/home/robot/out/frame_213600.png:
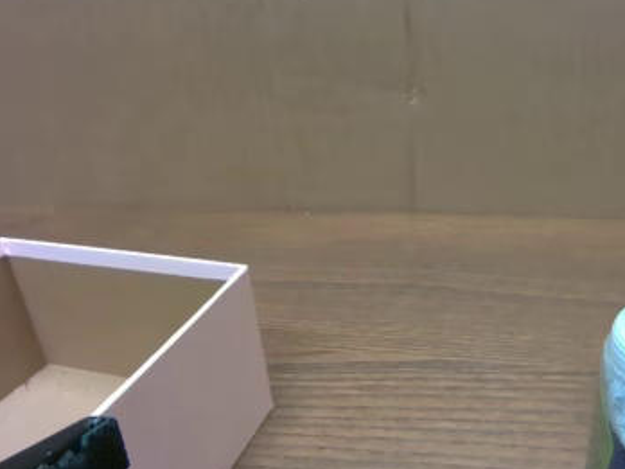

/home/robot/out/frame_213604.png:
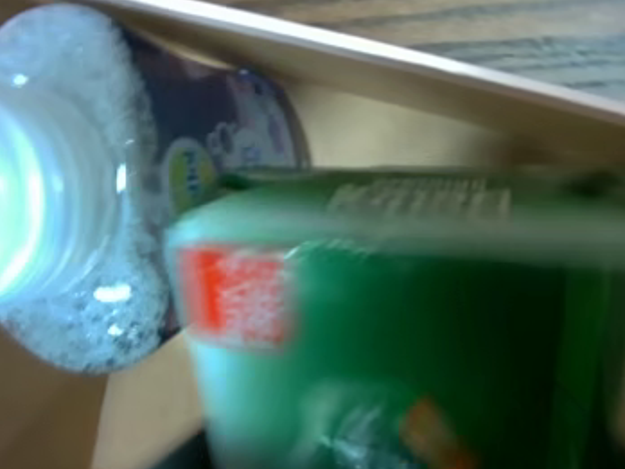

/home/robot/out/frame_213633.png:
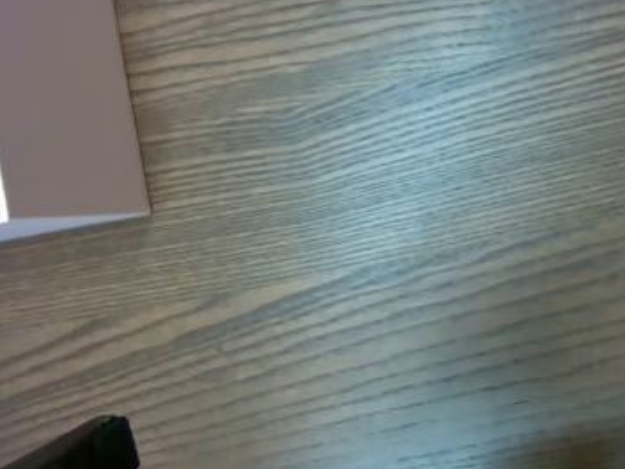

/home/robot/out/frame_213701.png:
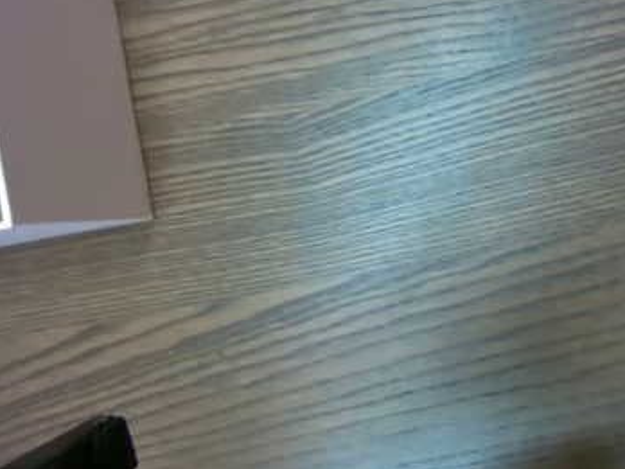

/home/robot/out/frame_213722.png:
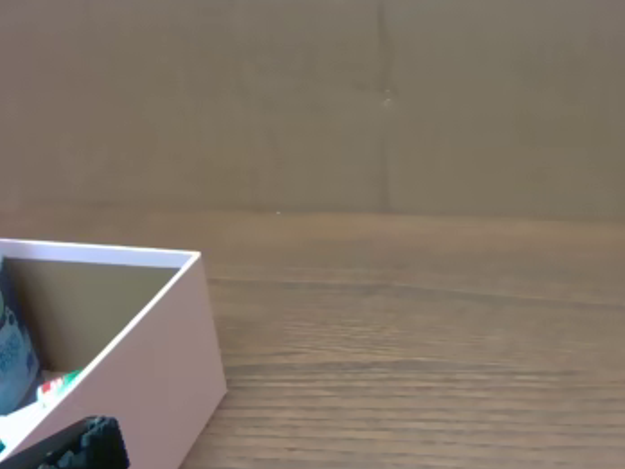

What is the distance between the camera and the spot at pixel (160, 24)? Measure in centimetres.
Looks like 60.6 cm.
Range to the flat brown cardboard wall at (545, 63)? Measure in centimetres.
52.1 cm from the camera.
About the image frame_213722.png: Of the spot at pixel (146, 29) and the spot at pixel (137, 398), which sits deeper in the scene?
I think the spot at pixel (146, 29).
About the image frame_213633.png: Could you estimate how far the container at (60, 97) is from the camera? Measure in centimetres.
Roughly 27.6 cm from the viewpoint.
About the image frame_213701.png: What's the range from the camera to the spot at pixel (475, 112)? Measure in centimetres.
Around 28.7 cm.
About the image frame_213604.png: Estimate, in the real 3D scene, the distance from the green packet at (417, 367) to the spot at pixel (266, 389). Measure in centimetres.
Looks like 1.7 cm.
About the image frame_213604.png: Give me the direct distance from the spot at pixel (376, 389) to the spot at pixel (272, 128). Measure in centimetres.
I'd say 14.2 cm.
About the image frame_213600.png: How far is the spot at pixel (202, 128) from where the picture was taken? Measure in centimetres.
I'd say 66.2 cm.
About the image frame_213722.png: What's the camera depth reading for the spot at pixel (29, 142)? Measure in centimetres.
Maybe 71.3 cm.
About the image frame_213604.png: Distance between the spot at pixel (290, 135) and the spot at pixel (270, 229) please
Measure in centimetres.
They're about 14.8 cm apart.
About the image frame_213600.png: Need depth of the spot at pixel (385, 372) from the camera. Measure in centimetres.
Approximately 39.6 cm.
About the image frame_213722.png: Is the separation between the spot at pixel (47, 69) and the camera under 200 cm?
yes
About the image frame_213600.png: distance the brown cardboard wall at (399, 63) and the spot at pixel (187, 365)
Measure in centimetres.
They're about 38.3 cm apart.
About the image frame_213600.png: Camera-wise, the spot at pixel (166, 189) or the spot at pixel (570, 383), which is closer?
The spot at pixel (570, 383), I think.
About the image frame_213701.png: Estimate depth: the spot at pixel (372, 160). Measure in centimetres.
It's 30.2 cm away.
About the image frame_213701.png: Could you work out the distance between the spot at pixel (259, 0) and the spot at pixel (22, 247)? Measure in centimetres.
Close to 19.4 cm.
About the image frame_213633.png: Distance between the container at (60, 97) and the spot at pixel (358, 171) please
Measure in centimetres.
About 14.1 cm.
